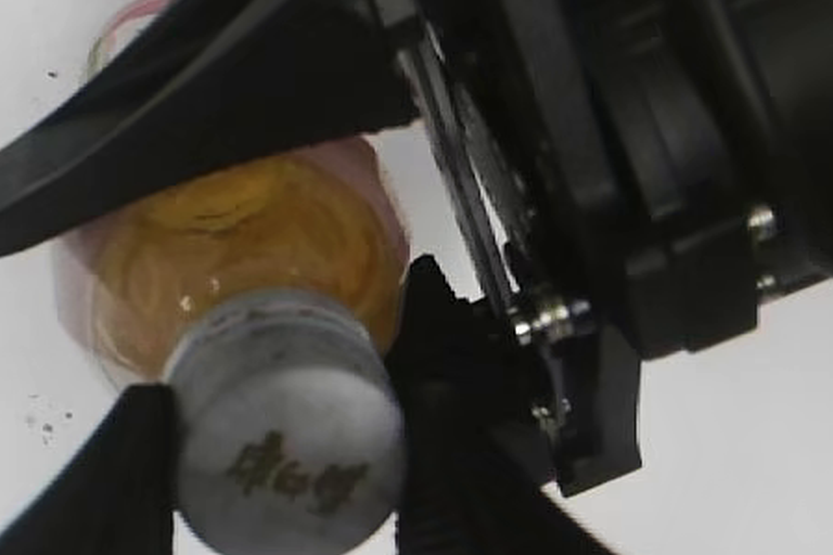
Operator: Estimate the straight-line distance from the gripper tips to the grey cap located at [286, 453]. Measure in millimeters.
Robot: 13 millimeters.
